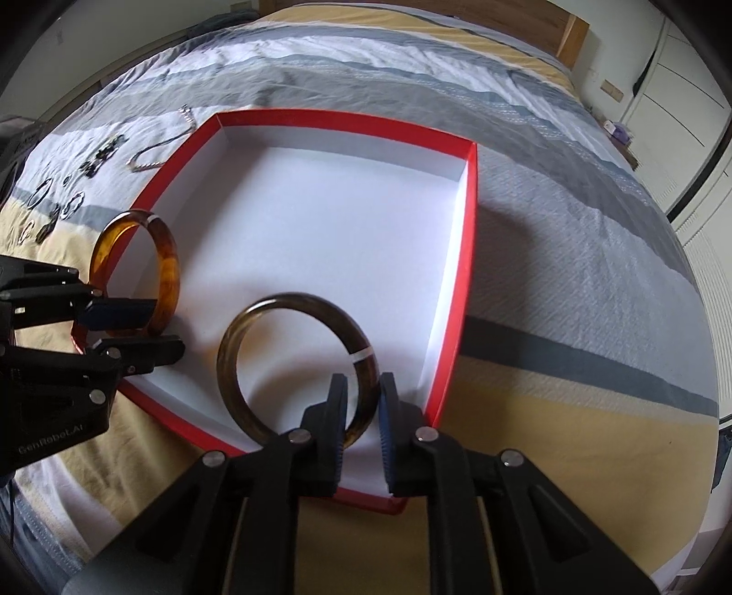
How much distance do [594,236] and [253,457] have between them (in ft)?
0.983

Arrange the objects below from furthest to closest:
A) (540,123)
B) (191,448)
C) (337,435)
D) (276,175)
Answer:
(540,123), (276,175), (191,448), (337,435)

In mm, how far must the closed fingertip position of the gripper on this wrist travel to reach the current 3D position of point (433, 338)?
40

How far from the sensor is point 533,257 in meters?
0.168

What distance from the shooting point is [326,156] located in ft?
0.641

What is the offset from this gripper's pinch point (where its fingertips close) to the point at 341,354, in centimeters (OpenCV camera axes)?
(-1.1, -1.4, 0.5)

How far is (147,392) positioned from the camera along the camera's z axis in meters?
0.110

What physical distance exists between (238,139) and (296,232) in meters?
0.121

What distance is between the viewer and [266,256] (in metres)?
0.157

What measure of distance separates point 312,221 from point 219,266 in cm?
6.5

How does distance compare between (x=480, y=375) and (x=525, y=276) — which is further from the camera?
(x=525, y=276)

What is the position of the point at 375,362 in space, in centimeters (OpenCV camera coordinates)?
(0.5, 2.1, 10.7)

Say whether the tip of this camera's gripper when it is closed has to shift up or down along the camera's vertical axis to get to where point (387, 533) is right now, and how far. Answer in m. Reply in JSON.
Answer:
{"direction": "down", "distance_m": 0.064}

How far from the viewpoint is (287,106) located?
0.241m

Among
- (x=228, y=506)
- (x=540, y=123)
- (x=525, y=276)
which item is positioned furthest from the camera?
(x=540, y=123)

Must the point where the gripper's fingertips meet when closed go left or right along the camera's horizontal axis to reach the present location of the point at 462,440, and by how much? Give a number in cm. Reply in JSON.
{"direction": "right", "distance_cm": 4.7}

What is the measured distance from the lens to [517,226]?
17.9cm

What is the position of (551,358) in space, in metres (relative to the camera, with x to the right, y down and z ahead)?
(0.113, 0.030, 0.138)

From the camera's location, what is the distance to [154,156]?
0.196 m

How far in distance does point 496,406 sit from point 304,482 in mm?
104

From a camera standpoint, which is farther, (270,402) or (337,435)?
(270,402)

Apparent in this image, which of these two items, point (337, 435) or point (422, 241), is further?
point (422, 241)

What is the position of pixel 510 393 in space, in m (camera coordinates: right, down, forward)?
(0.078, 0.045, 0.129)

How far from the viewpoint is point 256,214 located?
0.170 m

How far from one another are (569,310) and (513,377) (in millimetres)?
71

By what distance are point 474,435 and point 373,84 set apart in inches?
15.79

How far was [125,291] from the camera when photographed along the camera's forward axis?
13.6 cm
